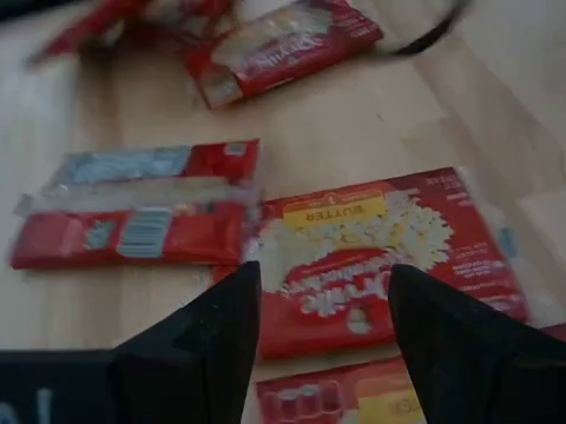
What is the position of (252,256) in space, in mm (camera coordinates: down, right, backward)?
(26, -17, -222)

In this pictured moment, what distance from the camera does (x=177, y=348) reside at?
0.197 feet

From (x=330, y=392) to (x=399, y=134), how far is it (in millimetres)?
182

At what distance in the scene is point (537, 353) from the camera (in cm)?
5.7

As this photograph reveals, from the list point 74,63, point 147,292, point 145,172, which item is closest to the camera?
point 147,292

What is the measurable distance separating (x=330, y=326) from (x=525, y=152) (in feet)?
0.580

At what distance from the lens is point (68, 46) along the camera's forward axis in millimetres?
409

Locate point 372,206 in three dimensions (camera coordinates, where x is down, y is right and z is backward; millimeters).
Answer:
(-3, 54, -231)

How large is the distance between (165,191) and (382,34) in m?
0.226

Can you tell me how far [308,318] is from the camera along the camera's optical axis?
0.193 meters

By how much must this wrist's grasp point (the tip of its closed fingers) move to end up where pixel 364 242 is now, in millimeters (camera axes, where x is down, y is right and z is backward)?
(-3, 33, -107)

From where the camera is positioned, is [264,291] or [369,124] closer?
[264,291]

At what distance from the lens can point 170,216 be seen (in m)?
0.244

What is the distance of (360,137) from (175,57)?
0.211 m

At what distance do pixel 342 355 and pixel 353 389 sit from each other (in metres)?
0.017

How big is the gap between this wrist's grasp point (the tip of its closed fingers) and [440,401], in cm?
4.2

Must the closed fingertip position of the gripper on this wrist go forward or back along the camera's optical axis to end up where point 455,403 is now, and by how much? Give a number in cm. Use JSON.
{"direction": "back", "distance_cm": 3.9}

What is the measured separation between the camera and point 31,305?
24.8 centimetres

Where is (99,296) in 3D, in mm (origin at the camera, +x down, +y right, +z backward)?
(53, -115, -243)

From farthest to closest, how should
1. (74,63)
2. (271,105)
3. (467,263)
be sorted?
(74,63) > (271,105) > (467,263)

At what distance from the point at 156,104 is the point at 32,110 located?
13.1 cm

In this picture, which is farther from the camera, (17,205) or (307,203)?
(17,205)

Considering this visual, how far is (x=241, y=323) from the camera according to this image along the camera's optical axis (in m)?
0.079

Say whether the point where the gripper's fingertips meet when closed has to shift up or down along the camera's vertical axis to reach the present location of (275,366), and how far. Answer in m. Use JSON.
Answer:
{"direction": "down", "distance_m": 0.059}

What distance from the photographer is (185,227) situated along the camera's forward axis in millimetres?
236

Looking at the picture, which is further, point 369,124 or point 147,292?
point 369,124

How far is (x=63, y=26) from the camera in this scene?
0.454m
